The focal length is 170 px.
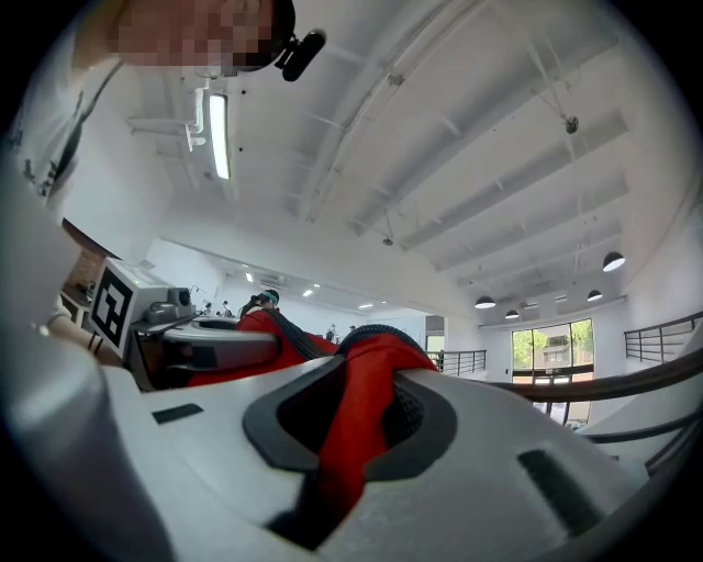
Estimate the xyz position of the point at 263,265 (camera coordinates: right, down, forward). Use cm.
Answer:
(-175.7, -24.5, 302.7)

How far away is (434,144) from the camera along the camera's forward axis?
1.850 m

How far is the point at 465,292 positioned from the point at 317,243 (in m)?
5.752

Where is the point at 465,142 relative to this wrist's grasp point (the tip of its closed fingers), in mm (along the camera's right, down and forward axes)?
(1513, -1868, 1486)

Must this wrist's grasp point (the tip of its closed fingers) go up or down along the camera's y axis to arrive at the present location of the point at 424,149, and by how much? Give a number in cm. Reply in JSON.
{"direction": "up", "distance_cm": 192.8}

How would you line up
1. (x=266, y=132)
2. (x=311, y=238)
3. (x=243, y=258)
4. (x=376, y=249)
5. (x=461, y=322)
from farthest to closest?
(x=461, y=322)
(x=376, y=249)
(x=311, y=238)
(x=243, y=258)
(x=266, y=132)

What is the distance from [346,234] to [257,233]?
1.994m

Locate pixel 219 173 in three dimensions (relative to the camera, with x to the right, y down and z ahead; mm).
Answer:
(-1851, -1440, 1710)

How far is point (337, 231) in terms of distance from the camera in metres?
3.831

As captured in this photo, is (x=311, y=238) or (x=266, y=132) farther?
(x=311, y=238)

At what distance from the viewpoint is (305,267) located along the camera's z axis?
3409mm

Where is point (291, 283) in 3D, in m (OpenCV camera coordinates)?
(-2.604, 0.267, 6.852)

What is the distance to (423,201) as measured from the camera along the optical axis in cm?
298.2

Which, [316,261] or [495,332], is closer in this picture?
[316,261]

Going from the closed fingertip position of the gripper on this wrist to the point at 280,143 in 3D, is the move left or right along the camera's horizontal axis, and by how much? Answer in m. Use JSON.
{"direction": "left", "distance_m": 1.042}

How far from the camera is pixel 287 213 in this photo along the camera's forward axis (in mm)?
3355

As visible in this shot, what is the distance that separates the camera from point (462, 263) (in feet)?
14.565

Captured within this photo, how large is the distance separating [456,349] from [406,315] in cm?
242.5

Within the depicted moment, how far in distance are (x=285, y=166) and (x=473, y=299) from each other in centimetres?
769.6

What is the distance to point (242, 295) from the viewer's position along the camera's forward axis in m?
6.347

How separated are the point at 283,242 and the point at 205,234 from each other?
1607mm

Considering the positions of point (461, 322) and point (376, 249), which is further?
point (461, 322)

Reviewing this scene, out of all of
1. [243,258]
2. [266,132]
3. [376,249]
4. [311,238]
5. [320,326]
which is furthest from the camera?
[320,326]

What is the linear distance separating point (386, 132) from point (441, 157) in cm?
87.4

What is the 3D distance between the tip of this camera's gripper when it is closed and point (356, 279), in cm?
381.4

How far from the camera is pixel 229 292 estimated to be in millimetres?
6126

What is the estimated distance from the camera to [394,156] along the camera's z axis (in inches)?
85.17
